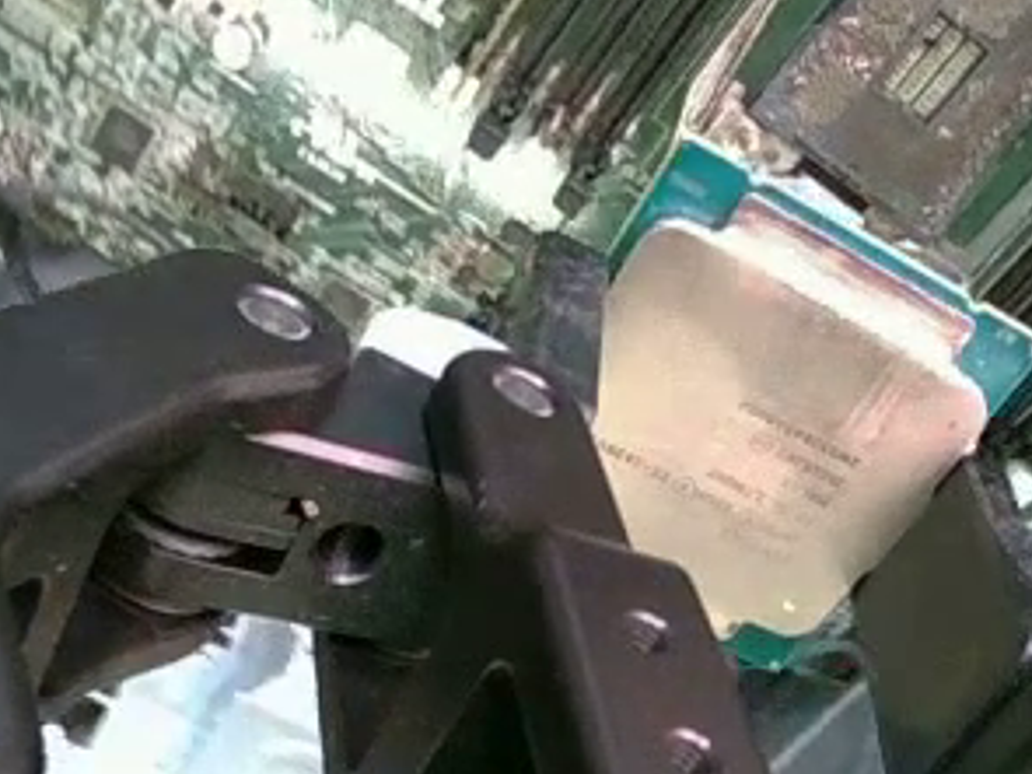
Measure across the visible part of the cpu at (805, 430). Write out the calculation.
Actual size: about 4.2 cm
Endpoints: (608, 291), (919, 511)
Size in the image = sqrt((919 - 608)^2 + (511 - 291)^2) = 381 px
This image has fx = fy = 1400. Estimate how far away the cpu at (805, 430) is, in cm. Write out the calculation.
Depth = focal length * actual size / size in the image = 1400 * 4.2 / 381 = 15.4 cm
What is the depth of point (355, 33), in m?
0.286
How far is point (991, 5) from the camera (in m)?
0.277
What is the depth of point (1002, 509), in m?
0.146
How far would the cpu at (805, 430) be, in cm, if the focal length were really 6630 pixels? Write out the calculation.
Depth = focal length * actual size / size in the image = 6630 * 4.2 / 381 = 73.1 cm
